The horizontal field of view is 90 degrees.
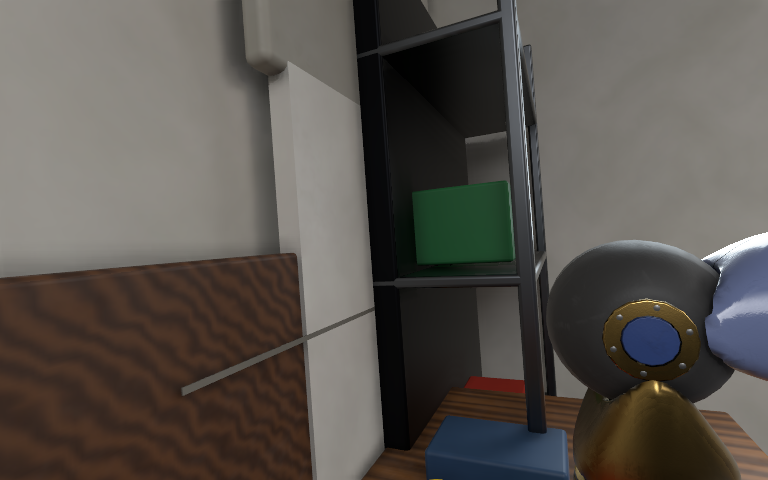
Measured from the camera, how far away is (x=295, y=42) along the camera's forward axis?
0.770 meters

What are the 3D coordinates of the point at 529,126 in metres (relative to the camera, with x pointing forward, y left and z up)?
(1.741, -0.657, 0.513)

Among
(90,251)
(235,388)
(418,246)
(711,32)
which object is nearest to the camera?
(90,251)

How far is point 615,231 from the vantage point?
1.735 meters

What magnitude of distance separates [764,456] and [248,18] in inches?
55.88

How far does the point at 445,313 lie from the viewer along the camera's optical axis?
1370mm

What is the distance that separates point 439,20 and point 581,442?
7.402 ft

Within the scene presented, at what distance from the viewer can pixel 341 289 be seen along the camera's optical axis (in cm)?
86.8

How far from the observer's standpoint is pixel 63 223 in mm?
473

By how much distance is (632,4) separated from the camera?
1687 mm

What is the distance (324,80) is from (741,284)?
2.801 ft

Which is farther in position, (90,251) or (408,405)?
(408,405)

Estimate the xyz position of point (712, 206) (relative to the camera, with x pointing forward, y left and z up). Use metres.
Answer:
(1.591, -1.356, 0.138)

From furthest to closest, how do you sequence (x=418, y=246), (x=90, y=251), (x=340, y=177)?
(x=418, y=246) → (x=340, y=177) → (x=90, y=251)

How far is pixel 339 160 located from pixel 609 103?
145.8cm

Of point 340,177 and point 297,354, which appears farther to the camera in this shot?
point 340,177

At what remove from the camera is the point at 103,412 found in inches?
16.45

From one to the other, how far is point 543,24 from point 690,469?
83.70 inches

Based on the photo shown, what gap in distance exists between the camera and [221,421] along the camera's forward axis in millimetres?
558

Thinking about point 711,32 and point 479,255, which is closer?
point 479,255

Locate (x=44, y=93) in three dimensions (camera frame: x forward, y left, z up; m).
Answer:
(0.464, 0.409, 0.176)

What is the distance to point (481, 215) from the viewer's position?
105.2 cm

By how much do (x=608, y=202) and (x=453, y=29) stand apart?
4.053 ft
